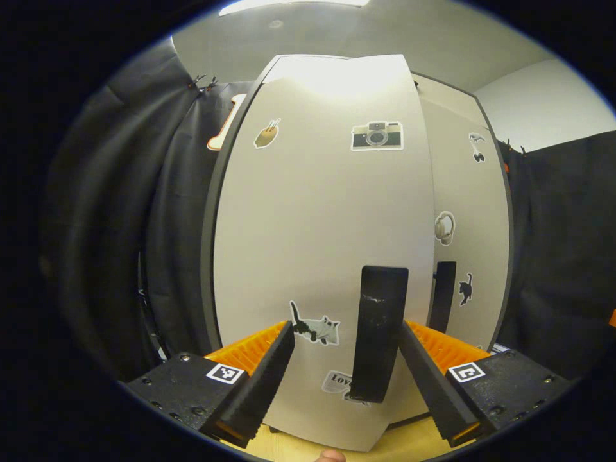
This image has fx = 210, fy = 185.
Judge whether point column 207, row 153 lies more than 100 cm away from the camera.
no
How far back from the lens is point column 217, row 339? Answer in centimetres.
approximately 21.6 cm
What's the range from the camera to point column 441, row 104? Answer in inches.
approximately 10.6 in
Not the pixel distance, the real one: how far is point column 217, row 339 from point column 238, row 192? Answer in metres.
approximately 0.210 m
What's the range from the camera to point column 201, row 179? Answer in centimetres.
approximately 59.6 cm
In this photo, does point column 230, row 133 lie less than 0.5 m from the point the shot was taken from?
yes
